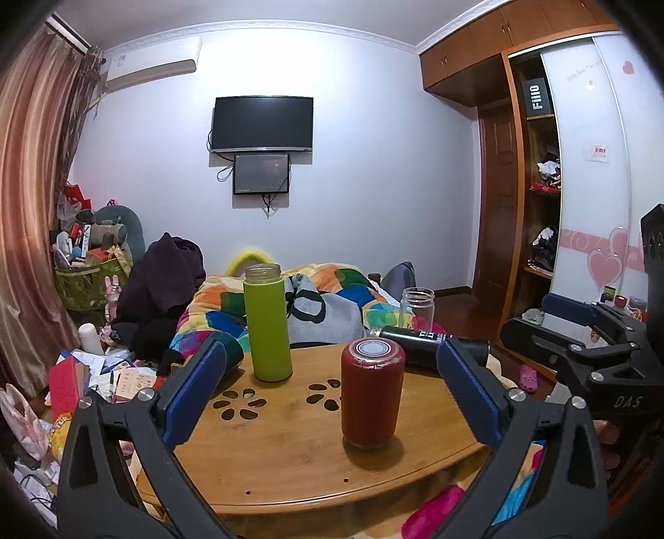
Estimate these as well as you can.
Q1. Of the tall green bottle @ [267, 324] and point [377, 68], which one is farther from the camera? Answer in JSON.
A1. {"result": "point [377, 68]"}

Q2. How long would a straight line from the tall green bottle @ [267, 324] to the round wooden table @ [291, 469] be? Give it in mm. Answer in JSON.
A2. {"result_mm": 206}

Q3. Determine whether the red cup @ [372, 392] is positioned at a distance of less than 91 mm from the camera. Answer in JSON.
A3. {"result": false}

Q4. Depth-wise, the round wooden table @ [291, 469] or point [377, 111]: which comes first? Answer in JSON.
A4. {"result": "round wooden table @ [291, 469]"}

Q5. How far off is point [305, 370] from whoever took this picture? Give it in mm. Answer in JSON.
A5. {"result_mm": 407}

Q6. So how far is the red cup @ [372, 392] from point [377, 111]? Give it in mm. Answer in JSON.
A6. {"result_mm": 2205}

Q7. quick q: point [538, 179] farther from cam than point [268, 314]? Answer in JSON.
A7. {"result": true}

